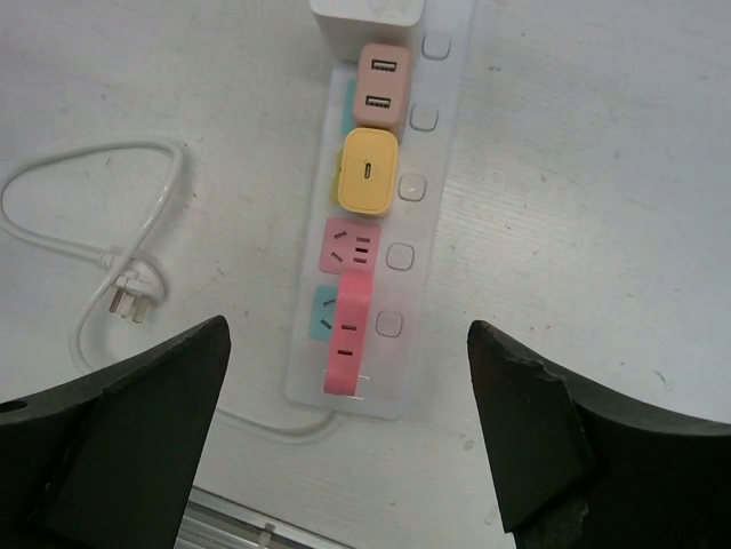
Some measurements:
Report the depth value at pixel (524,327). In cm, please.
Around 29.7 cm.
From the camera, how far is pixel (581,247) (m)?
The camera is 0.290 m from pixel (581,247).
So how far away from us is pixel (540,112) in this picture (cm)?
Roughly 28.6 cm.
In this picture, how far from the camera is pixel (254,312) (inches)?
The camera is 12.3 in from pixel (254,312).
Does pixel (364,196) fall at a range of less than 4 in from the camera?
No.
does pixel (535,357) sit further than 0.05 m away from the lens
Yes.
